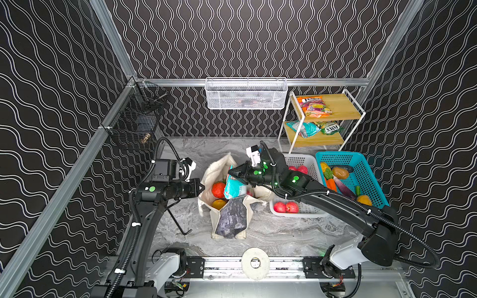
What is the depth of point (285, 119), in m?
1.085
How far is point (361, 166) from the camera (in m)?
0.991
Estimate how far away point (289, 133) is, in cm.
102.7
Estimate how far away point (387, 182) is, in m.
0.832
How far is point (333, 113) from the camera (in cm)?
84.1
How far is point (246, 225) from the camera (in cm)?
76.5
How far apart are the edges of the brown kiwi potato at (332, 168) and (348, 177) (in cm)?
9.6
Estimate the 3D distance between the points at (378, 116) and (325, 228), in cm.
59.8
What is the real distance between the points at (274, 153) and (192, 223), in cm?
56.4
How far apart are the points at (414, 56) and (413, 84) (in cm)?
10.5
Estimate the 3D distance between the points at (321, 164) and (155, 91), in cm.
99.5
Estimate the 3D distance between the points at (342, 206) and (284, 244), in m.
0.444
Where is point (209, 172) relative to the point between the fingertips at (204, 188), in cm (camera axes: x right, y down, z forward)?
1.3, -6.1, 2.9
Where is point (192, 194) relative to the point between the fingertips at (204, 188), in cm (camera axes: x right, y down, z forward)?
-2.1, 0.3, -10.4
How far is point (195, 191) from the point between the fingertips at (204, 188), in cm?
10.9
